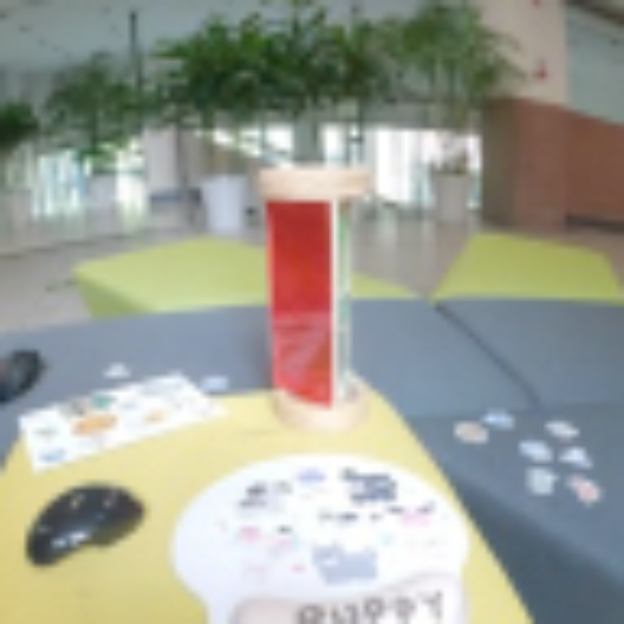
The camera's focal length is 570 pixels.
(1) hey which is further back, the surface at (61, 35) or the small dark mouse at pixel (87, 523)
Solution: The surface at (61, 35)
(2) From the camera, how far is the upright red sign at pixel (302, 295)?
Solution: ~0.54 m
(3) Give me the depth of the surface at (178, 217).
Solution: ~5.17 m
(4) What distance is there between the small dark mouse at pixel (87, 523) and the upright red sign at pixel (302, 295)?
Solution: ~0.28 m
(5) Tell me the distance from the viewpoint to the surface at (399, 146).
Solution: ~5.14 m
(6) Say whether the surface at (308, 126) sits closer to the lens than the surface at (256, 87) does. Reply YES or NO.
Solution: NO
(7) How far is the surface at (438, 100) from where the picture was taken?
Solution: ~4.39 m
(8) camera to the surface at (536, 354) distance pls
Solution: ~0.90 m
